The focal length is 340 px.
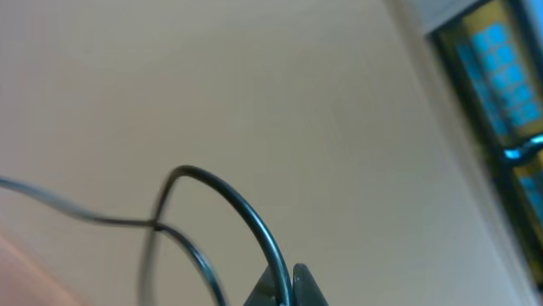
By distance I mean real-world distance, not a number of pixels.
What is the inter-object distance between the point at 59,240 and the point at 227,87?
401mm

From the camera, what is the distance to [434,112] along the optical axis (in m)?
0.640

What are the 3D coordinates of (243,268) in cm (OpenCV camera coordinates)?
(-5.3, 22.0, 63.6)

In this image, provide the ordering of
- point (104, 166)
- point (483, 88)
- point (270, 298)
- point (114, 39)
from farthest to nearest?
point (483, 88) → point (104, 166) → point (114, 39) → point (270, 298)

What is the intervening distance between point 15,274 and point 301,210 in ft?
1.664

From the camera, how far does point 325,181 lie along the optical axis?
0.643 m

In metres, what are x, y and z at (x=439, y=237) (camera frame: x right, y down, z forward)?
(0.365, 0.183, 0.697)

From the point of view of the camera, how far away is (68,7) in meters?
0.509

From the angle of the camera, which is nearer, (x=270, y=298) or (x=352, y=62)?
(x=270, y=298)

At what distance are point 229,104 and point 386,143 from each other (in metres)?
0.307

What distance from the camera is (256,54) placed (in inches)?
22.41

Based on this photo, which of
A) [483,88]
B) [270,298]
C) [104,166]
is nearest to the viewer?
[270,298]

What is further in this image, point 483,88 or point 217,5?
point 483,88

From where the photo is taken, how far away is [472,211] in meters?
0.698

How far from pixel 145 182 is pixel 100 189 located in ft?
0.249

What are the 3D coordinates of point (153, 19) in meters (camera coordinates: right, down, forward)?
(-0.181, -0.206, 0.530)

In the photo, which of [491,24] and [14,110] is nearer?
[14,110]

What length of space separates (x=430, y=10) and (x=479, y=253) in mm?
605

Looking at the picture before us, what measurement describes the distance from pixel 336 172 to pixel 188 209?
28.2cm

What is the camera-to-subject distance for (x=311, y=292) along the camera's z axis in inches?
2.87

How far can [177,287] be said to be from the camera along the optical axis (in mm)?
642

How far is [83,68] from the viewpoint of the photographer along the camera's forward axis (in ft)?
1.736

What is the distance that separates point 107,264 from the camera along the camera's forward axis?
2.035 feet
